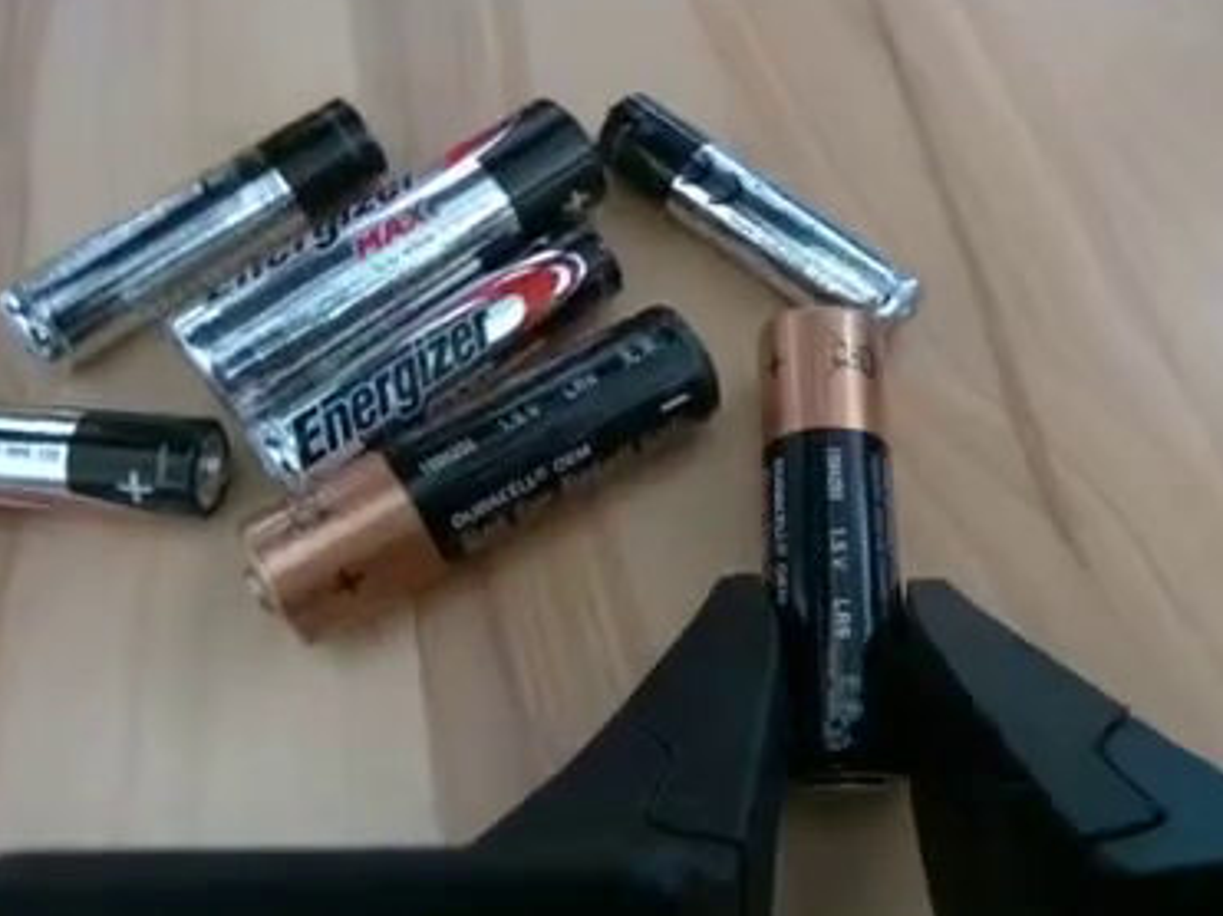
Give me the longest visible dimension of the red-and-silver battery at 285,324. approximately 46 mm
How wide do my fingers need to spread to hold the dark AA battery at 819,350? approximately 12 mm
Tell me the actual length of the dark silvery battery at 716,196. approximately 40 mm
